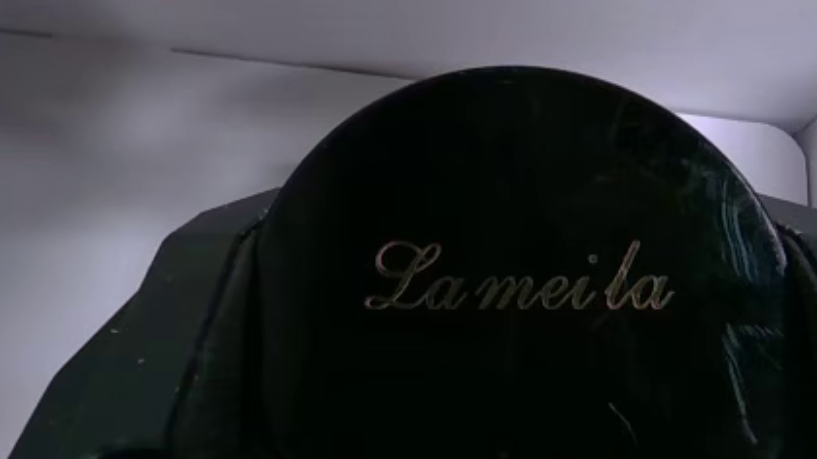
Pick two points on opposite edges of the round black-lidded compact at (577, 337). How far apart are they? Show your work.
True span ≈ 4.7 cm
Endpoints: (263, 337), (782, 337)
Span in pixels = 782 − 263 = 519 px
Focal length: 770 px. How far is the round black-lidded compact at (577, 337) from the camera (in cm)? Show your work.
Depth = focal length × true span / span in pixels = 770 × 4.7 / 519 = 7.0 cm
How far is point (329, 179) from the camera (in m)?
0.074
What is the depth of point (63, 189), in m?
0.120
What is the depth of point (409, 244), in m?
0.071
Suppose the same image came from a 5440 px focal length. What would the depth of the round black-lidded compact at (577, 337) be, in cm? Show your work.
Depth = focal length × true span / span in pixels = 5440 × 4.7 / 519 = 49.3 cm
